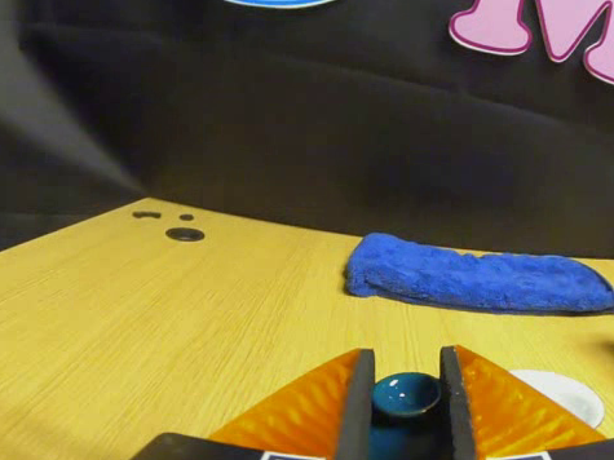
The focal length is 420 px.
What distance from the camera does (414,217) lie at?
0.638 meters

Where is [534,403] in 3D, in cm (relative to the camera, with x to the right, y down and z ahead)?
(5.8, 5.9, 9.6)

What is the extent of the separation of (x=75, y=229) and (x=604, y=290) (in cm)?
68.7

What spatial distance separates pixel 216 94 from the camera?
587 millimetres

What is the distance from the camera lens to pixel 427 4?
0.481m

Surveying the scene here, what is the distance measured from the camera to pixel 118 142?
0.641 m

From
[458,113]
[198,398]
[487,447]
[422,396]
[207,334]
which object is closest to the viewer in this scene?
[487,447]

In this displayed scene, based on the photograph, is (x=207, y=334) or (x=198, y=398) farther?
(x=207, y=334)

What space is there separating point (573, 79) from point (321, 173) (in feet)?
1.392

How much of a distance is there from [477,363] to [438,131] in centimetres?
50.7

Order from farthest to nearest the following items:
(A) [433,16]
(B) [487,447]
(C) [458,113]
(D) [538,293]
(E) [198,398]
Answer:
1. (C) [458,113]
2. (A) [433,16]
3. (D) [538,293]
4. (E) [198,398]
5. (B) [487,447]

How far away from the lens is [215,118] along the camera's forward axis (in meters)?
0.606

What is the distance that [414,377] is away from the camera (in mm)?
133

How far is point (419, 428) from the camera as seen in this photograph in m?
0.113

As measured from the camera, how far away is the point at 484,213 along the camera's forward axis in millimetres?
619

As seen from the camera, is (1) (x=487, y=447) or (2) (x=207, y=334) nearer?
(1) (x=487, y=447)

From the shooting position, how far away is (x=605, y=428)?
207 millimetres

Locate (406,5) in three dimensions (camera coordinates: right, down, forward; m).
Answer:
(0.122, -0.347, 0.486)

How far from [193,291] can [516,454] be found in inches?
14.81

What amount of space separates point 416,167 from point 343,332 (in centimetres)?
33.6

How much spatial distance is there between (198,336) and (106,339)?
79 millimetres

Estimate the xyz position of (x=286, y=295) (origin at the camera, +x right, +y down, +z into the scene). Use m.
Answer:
(-0.024, 0.079, 0.445)
